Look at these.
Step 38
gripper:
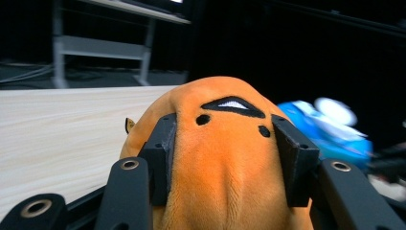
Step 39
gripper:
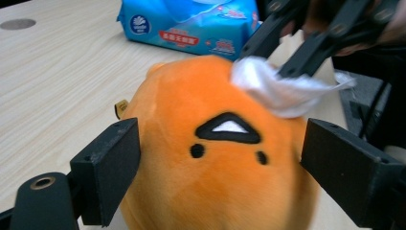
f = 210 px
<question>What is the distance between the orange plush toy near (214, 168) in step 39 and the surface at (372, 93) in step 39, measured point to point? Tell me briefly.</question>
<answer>The distance is about 1814 mm.</answer>
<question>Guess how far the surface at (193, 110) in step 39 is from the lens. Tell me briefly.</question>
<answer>Depth: 94 mm.</answer>
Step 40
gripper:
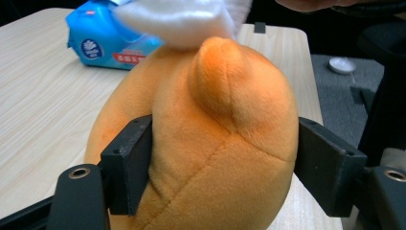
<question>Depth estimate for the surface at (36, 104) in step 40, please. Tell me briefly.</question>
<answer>It's 250 mm away.</answer>
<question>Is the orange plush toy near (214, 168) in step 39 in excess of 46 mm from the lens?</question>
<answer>yes</answer>
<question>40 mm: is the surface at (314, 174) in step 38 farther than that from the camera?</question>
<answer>yes</answer>
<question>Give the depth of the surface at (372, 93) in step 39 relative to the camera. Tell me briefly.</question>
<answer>It's about 1444 mm away.</answer>
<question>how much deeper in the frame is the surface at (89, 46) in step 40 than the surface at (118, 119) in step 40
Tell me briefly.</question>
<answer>178 mm.</answer>
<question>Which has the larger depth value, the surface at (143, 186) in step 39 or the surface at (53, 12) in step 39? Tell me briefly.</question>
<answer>The surface at (53, 12) in step 39 is the farther one.</answer>
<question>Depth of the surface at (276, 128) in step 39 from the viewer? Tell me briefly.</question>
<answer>109 mm, roughly.</answer>
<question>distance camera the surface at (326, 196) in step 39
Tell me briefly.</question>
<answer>It's 171 mm away.</answer>
